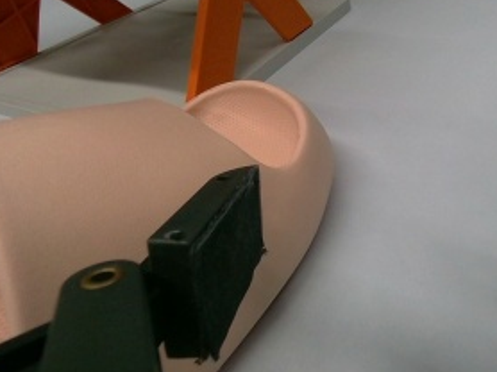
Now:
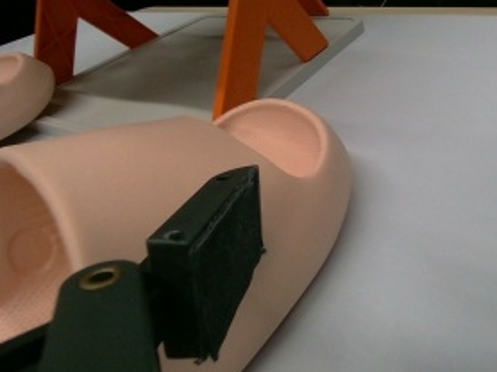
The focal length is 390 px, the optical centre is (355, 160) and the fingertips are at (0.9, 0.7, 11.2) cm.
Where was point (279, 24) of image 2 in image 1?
[259, 0]
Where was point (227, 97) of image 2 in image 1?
[202, 77]
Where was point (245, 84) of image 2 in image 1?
[221, 64]
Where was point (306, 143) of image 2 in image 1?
[284, 130]
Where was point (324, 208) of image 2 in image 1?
[303, 200]
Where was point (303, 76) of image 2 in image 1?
[285, 56]
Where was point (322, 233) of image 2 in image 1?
[301, 227]
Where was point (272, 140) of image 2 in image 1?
[248, 125]
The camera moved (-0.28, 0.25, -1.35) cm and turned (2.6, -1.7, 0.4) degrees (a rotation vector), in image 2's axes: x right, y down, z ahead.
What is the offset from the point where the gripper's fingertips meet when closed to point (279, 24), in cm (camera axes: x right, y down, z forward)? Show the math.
Match in image 1: (259, 0)
Lens distortion: small
With the camera's turn undone = (259, 0) rotated by (-2.6, 1.7, -0.4) degrees = (272, 22)
Disparity in x = 272 - 279 = -7 px, too small to triangulate
Estimated depth ≈ 28.7 cm
Right of the camera = (x - centre x) · depth / focal length = (279 - 355) · 28.7 / 390 = -5.6 cm
Down from the camera = (y - centre y) · depth / focal length = (24 - 160) · 28.7 / 390 = -10.0 cm
Offset = (right, down, depth) - fingertips = (-5.6, -10.0, 28.7) - (0.9, 0.7, 11.2) = (-6.5, -10.7, 17.5) cm
Between the fingers? no
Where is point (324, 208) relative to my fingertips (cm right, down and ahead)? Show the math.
Match in image 1: (303, 200)
Lens distortion: small
With the camera's turn undone = (303, 200) rotated by (-2.6, 1.7, -0.4) degrees = (315, 218)
Disparity in y = 218 - 208 = 10 px
Pixels from centre = 218 - 160 = 58 px
Depth = (focal length · move down - pixels from centre · move ahead) / disparity = (390 · 0.25 - 58 · (-1.35)) / 10 = (97.5 - (-78.3)) / 10 = 175.8 / 10 = 17.6 cm
Right of the camera = (x - centre x) · depth / focal length = (324 - 355) · 17.6 / 390 = -1.4 cm
Down from the camera = (y - centre y) · depth / focal length = (208 - 160) · 17.6 / 390 = 2.2 cm
Offset = (right, down, depth) - fingertips = (-1.4, 2.2, 17.6) - (0.9, 0.7, 11.2) = (-2.3, 1.5, 6.4) cm
Between the fingers? no
